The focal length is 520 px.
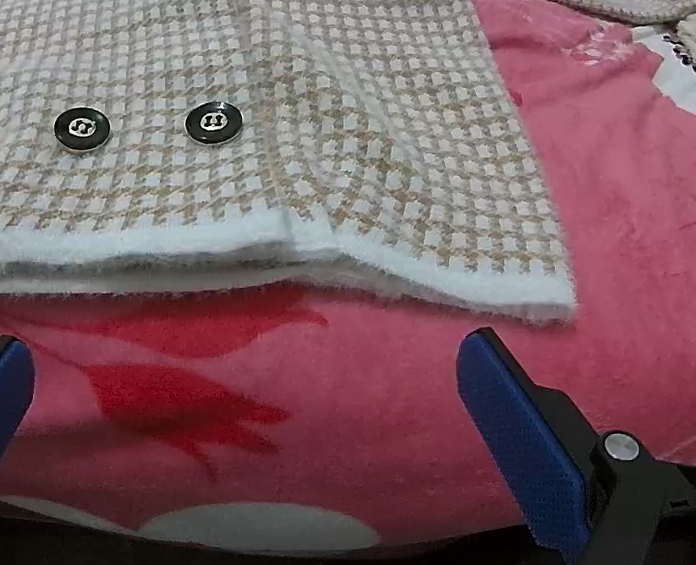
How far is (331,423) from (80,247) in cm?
12.0

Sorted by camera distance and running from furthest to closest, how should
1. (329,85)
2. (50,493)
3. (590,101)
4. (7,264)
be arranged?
(590,101)
(329,85)
(50,493)
(7,264)

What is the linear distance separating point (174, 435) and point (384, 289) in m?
0.102

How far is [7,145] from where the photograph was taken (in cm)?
19.9

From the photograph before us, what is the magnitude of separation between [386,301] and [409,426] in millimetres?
52

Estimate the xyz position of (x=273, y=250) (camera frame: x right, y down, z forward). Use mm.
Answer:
(-28, -12, 194)

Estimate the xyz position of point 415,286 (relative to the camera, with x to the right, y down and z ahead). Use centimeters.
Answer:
(2.8, 0.2, 21.2)

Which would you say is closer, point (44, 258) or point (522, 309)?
point (44, 258)

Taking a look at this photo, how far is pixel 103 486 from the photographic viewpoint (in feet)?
0.649

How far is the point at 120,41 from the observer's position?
0.262 metres

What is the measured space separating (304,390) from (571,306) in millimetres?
120

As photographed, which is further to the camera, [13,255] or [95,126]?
[95,126]

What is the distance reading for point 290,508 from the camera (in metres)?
0.213

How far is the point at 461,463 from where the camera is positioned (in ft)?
0.688

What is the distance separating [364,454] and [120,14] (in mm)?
286

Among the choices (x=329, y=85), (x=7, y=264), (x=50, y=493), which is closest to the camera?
(x=7, y=264)

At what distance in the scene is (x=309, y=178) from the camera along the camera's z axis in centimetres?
22.4

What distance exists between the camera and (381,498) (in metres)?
0.214

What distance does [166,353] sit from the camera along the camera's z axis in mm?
192

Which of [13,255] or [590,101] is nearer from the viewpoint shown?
[13,255]

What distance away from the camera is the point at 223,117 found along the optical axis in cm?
23.7

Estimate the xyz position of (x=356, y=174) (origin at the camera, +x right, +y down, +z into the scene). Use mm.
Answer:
(4, -49, 237)

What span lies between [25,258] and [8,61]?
164mm
